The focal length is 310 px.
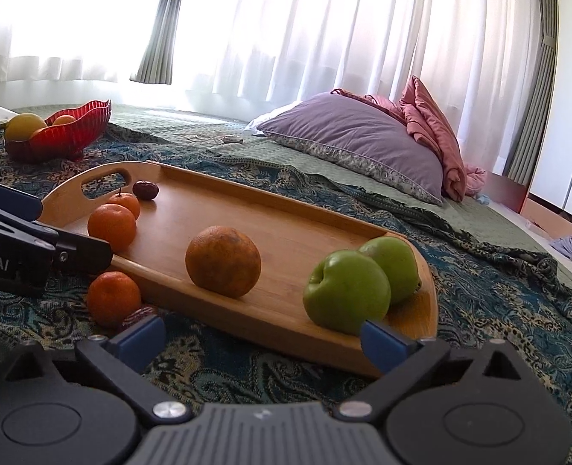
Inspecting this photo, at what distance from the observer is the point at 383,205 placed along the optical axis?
1.886 feet

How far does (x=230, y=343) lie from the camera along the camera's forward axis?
188mm

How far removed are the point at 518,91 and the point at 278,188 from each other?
1.755 meters

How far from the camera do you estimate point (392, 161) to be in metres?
0.922

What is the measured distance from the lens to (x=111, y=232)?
21.6 cm

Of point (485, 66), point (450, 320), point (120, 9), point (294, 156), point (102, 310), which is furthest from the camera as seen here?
point (485, 66)

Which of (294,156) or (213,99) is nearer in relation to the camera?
(294,156)

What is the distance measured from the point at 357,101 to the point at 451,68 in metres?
0.835

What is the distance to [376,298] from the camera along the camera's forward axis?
0.187 metres

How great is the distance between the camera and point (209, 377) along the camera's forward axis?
160 millimetres

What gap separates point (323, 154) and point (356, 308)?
2.943ft

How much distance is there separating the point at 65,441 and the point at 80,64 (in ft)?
5.405

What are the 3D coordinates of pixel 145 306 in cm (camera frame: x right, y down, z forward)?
(-8.9, 4.7, 18.6)

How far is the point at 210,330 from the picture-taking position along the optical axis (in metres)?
0.188

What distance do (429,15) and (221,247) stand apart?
1838 mm

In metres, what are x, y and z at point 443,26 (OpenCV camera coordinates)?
(0.888, -1.133, 1.330)

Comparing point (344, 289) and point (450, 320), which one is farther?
point (450, 320)

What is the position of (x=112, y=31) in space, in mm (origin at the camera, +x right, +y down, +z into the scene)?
(-874, -1063, 1235)

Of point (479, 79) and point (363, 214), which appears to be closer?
point (363, 214)

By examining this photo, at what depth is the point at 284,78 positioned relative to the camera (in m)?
1.618

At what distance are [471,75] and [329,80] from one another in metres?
0.818

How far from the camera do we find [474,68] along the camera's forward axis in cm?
136.1

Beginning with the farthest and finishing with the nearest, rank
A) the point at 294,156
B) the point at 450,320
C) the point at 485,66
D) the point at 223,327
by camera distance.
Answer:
the point at 485,66, the point at 294,156, the point at 450,320, the point at 223,327
